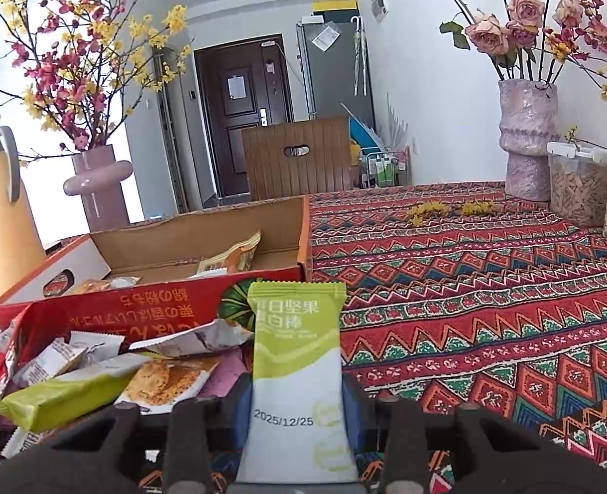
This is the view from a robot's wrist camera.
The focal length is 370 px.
Query: Depth reading at the surface at column 318, row 358? Roughly is fine. Reply in plain English.
Result: Maybe 115mm.
Query: Would you say the surface at column 333, row 350 sits under 200mm away from the camera?
Result: Yes.
Query: Estimate how far from the lens the surface at column 387, row 343 is. Roughly is fine. Reply in plain English.
Result: Approximately 276mm.
Query: Quick one: the surface at column 30, row 108 or the surface at column 287, row 326, which is farther out from the camera? Reply in plain English.
Result: The surface at column 30, row 108 is the farther one.
Query: What's the distance between the surface at column 71, row 35 and the surface at column 202, row 412? Roughly is fine. Reply in plain English.
Result: Straight line: 732mm.
Query: Work out whether the surface at column 71, row 35 or the surface at column 202, row 412 is the more distant one. Reply in plain English.
Result: The surface at column 71, row 35 is further.
Query: Find the real distance, not the image one, between the surface at column 318, row 358 and the surface at column 387, row 343. Roughly is fine. Reply in plain English.
Result: Estimated: 177mm.
